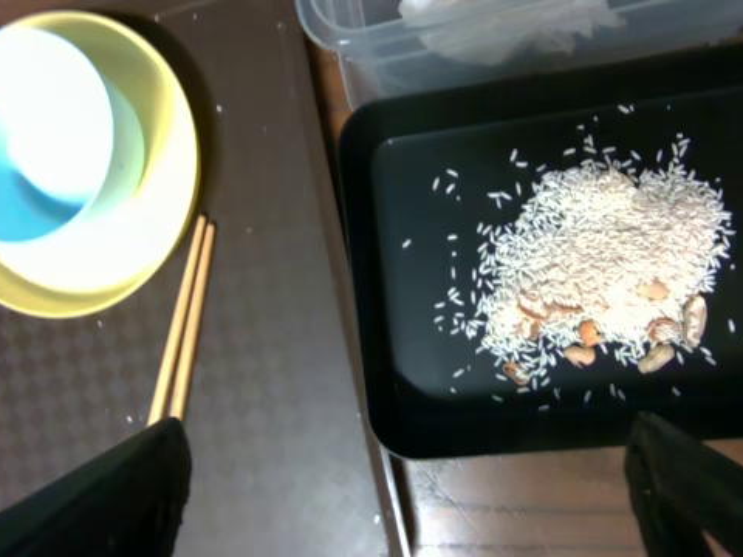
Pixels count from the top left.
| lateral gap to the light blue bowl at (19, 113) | 24.1 cm to the left. |
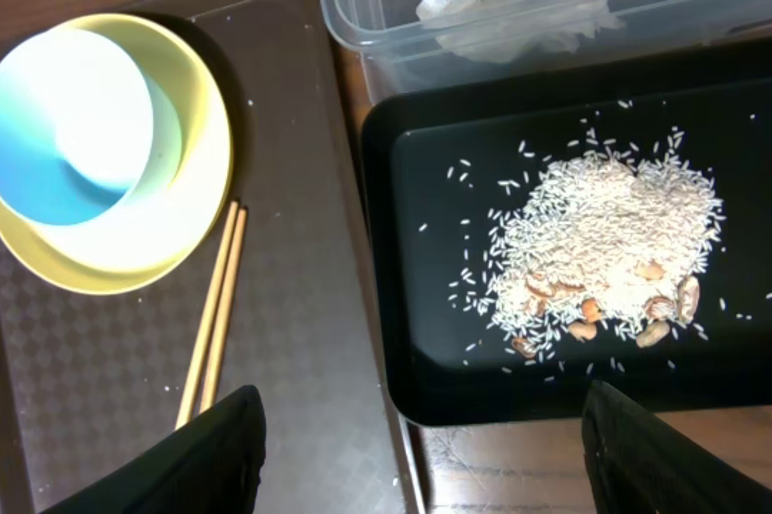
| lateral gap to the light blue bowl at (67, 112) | 24.1 cm to the left. |
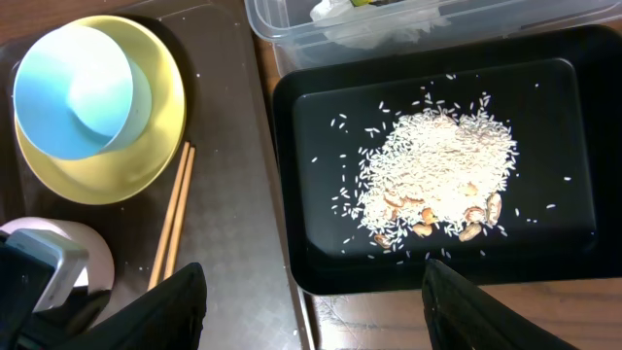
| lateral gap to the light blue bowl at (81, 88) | 23.9 cm to the left. |
